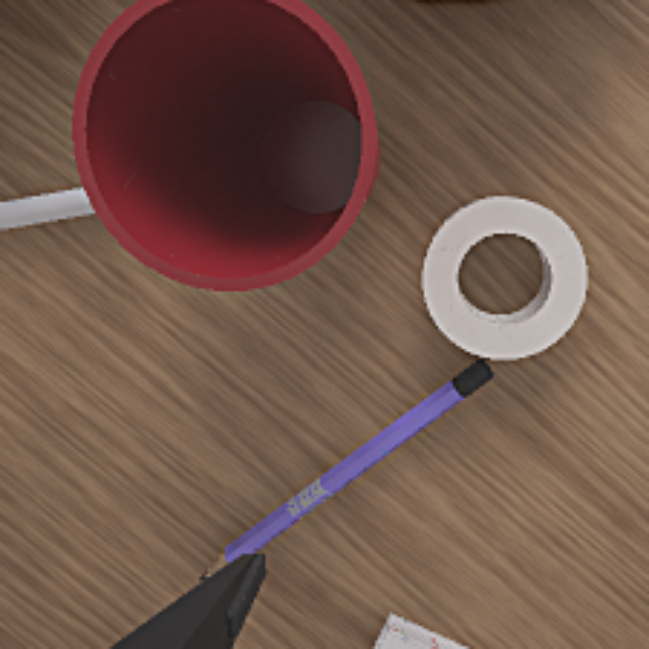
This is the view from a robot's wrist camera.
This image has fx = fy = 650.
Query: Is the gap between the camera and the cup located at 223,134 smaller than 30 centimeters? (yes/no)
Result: yes
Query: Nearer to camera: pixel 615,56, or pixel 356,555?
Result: pixel 615,56
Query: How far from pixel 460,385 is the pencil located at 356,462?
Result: 4.9 centimeters
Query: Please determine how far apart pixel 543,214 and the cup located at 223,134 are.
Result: 10.6 centimeters
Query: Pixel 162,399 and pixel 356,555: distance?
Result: 9.7 centimeters
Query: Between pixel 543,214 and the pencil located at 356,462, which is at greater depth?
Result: the pencil located at 356,462
